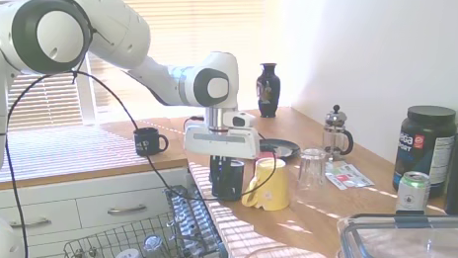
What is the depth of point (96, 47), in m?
0.669
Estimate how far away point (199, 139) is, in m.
1.006
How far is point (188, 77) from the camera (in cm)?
85.7
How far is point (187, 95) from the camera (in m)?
0.867
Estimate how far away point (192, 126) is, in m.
1.005
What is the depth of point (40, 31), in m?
0.519
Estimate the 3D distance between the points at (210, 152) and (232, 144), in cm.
6.5
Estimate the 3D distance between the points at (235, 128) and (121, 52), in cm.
35.7
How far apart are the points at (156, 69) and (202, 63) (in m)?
0.109
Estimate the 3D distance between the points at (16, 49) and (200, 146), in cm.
54.7
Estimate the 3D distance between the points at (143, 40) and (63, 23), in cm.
19.0
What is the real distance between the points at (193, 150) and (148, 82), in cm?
22.3
